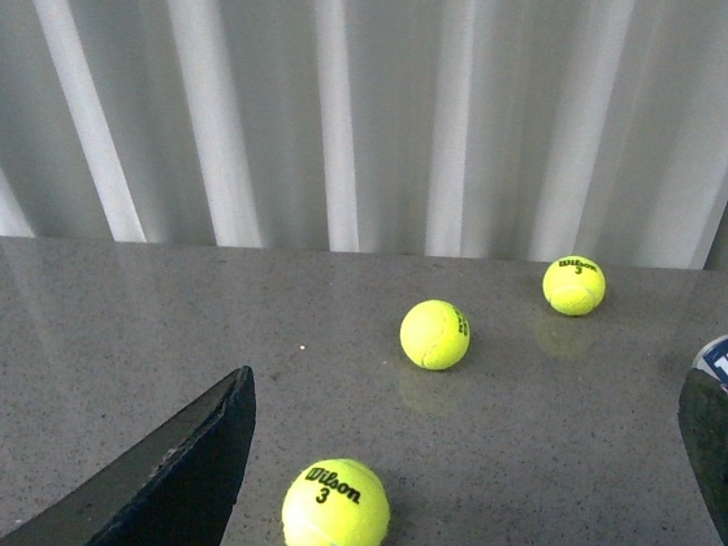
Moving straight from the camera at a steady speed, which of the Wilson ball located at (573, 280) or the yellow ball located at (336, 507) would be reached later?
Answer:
The Wilson ball.
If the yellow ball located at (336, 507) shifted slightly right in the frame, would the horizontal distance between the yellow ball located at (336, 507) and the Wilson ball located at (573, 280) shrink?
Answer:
Yes.
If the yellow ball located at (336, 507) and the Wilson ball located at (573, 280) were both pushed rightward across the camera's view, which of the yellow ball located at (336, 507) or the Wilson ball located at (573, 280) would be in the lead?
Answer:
The Wilson ball.
